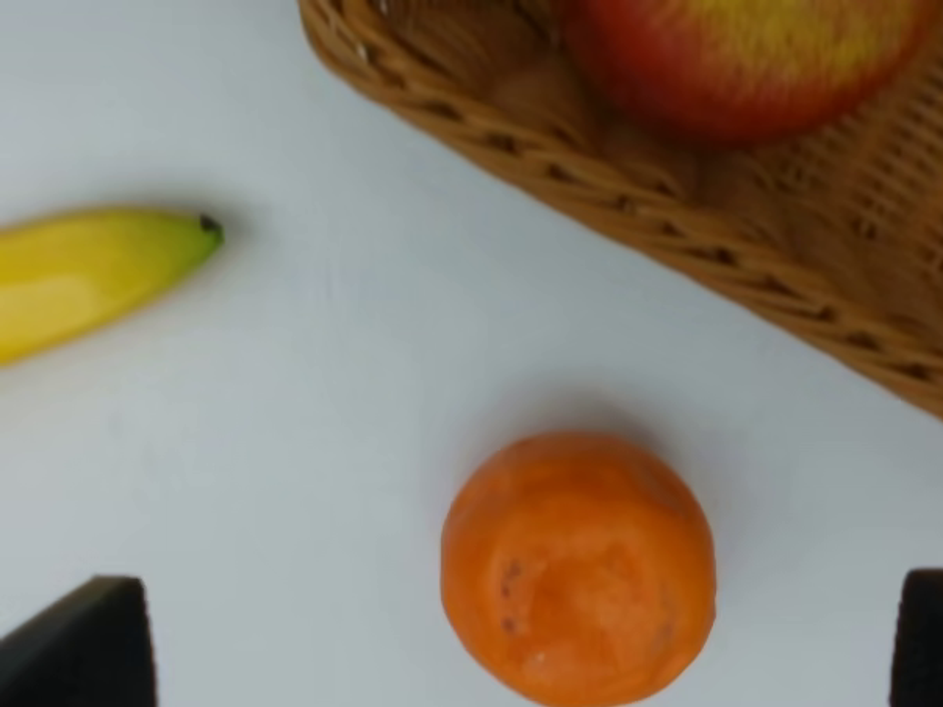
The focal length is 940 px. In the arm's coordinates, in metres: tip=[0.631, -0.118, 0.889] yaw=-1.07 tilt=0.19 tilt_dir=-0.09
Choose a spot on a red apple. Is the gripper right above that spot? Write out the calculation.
Red apple: pixel (707, 71)
Spot straight below the gripper: (459, 369)
Offset right in the image: about 0.043 m
Offset up in the image: about 0.073 m
Image right, in the arm's axes = (cos(yaw), sin(yaw)) = (cos(-1.07), sin(-1.07)) = (0.480, -0.877)
Image up, in the arm's axes = (-sin(yaw), cos(yaw)) = (0.877, 0.480)
Move = offset right * image right + offset up * image up = 0.043 * (0.480, -0.877) + 0.073 * (0.877, 0.480) = (0.085, -0.003) m
Target = tip + move = (0.631, -0.118) + (0.085, -0.003) = (0.716, -0.121) m
Distance to move = sqrt(0.085^2 + (-0.003)^2) = 0.085 m
Lined up (within 0.02 m)? 0.085 >= 0.02, so no
